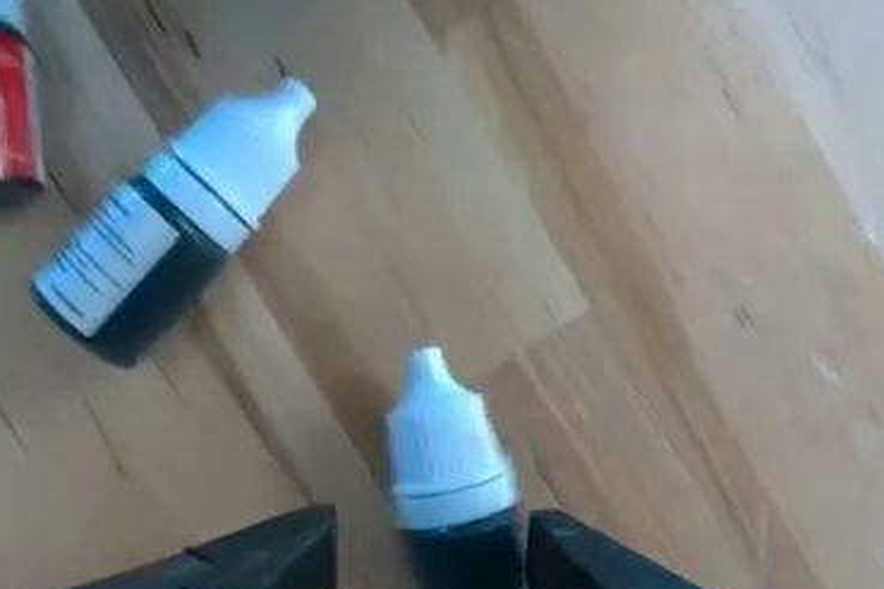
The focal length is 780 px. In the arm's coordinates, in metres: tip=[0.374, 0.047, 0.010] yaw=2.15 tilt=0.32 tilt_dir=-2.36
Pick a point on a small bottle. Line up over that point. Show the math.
Small bottle: pixel (144, 257)
Where the gripper would land: (444, 533)
Offset right in the image ≈ -0.041 m
Offset up in the image ≈ 0.039 m
Image right, in the arm's axes = (cos(yaw), sin(yaw)) = (cos(2.15), sin(2.15)) = (-0.547, 0.837)
Image up, in the arm's axes = (-sin(yaw), cos(yaw)) = (-0.837, -0.547)
Move = offset right · image right + offset up · image up = -0.041 · (-0.547, 0.837) + 0.039 · (-0.837, -0.547) = (-0.010, -0.056) m
Target = tip + move = (0.374, 0.047) + (-0.010, -0.056) = (0.364, -0.009) m
Length of the move = √((-0.010)² + (-0.056)²) = 0.057 m
Lined up before the move (within 0.02 m)? 0.057 ≥ 0.02, so no
